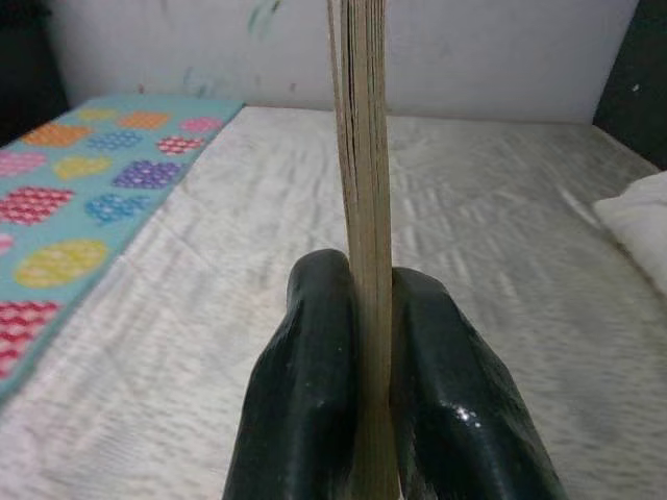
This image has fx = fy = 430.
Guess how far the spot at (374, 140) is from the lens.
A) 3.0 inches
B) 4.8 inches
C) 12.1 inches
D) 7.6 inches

A

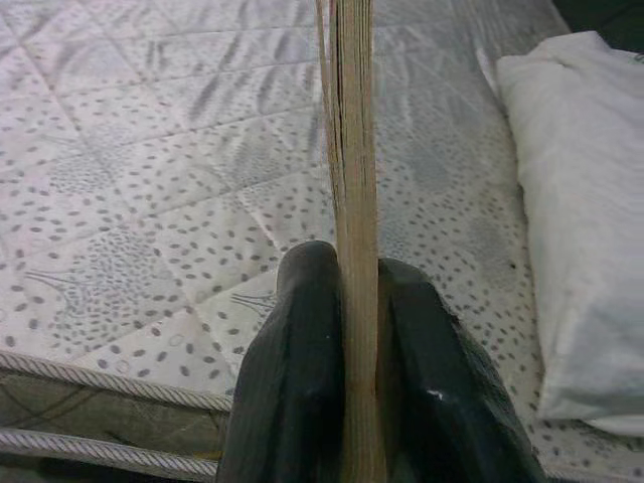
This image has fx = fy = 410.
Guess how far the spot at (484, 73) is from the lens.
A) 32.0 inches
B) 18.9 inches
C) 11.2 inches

A

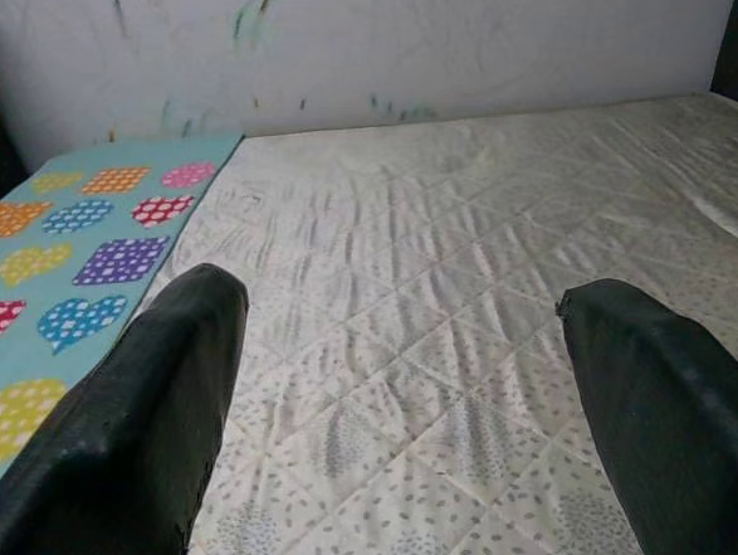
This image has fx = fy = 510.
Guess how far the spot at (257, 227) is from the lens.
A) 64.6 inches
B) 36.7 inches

B

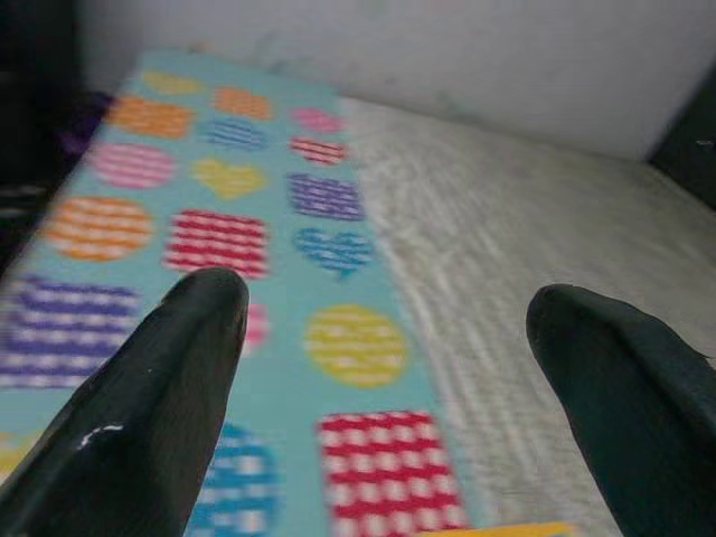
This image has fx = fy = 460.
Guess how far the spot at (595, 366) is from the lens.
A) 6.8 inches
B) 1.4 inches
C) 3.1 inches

C

